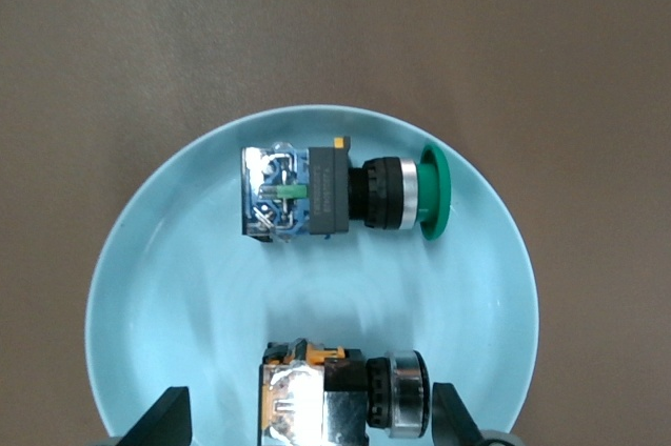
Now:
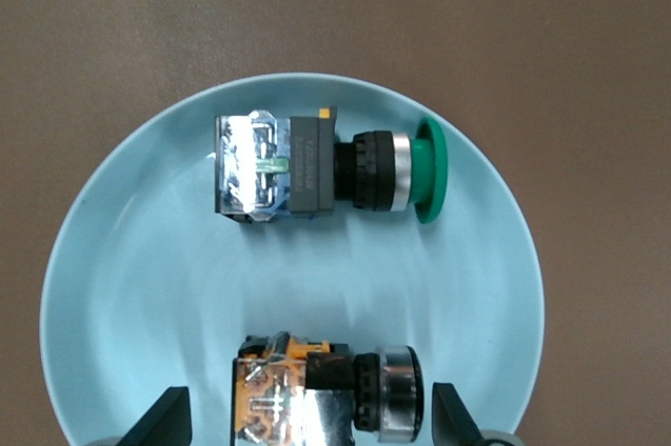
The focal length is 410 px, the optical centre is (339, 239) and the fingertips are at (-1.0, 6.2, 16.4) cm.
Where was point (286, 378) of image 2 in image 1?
[306, 381]
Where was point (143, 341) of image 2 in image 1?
[175, 348]
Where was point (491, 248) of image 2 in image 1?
[490, 260]
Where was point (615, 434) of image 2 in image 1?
[607, 428]
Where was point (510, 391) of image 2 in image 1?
[508, 391]
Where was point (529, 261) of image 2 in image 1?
[524, 271]
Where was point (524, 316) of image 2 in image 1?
[520, 321]
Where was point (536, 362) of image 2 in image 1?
[532, 363]
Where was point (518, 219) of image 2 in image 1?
[514, 234]
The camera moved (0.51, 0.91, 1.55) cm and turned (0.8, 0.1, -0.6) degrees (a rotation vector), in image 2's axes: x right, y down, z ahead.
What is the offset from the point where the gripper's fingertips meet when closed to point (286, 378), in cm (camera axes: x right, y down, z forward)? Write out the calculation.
In image 1: (306, 381)
Lens distortion: small
With the camera's turn undone = (306, 381) rotated by (-0.8, -0.1, 0.6) degrees = (304, 387)
Disparity in x = 304 - 286 = 18 px
Pixels from centre = 304 - 339 = -35 px
Depth = (focal length · move right - pixels from centre · move ahead) / disparity = (410 · 0.51 - (-35) · 1.55) / 18 = (209.1 - (-54.25)) / 18 = 263.35 / 18 = 14.6 cm
Right of the camera = (x - centre x) · depth / focal length = (286 - 339) · 14.6 / 410 = -1.9 cm
Down from the camera = (y - centre y) · depth / focal length = (378 - 239) · 14.6 / 410 = 4.9 cm
From the fingertips = (right, down, depth) - fingertips = (-1.9, 4.9, 14.6) - (-1.0, 6.2, 16.4) = (-0.9, -1.3, -1.8) cm
Between the fingers? maybe
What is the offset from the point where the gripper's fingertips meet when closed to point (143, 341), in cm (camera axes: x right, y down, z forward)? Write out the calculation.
In image 1: (175, 348)
Lens distortion: small
With the camera's turn undone = (175, 348) rotated by (-0.8, -0.1, 0.6) degrees = (172, 352)
Disparity in x = 172 - 143 = 29 px
Pixels from centre = 172 - 339 = -167 px
Depth = (focal length · move right - pixels from centre · move ahead) / disparity = (410 · 0.51 - (-167) · 1.55) / 29 = (209.1 - (-258.85)) / 29 = 467.95 / 29 = 16.1 cm
Right of the camera = (x - centre x) · depth / focal length = (143 - 339) · 16.1 / 410 = -7.7 cm
Down from the camera = (y - centre y) · depth / focal length = (341 - 239) · 16.1 / 410 = 4.0 cm
From the fingertips = (right, down, depth) - fingertips = (-7.7, 4.0, 16.1) - (-1.0, 6.2, 16.4) = (-6.7, -2.2, -0.3) cm
Between the fingers? no
